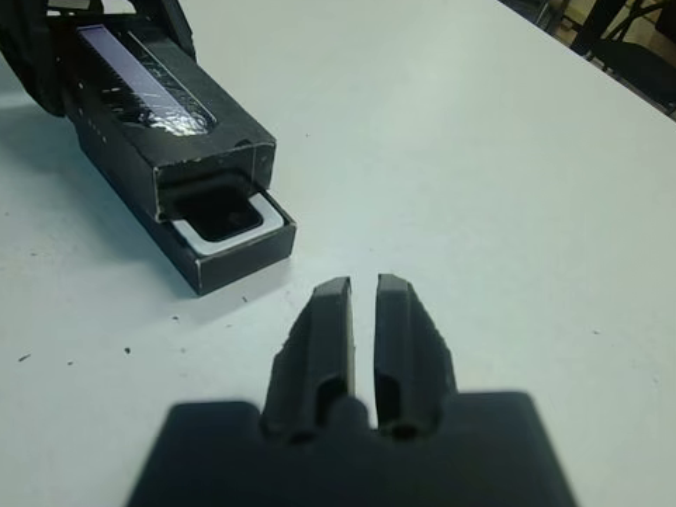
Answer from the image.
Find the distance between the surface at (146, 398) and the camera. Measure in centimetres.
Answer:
approx. 14.4 cm
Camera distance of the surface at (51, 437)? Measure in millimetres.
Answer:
approx. 129 mm
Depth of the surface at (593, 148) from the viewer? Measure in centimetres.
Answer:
approx. 37.9 cm
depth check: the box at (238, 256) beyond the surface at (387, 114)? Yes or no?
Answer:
no
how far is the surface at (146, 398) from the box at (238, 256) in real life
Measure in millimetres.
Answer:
approx. 64 mm
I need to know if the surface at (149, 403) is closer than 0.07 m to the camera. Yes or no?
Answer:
no
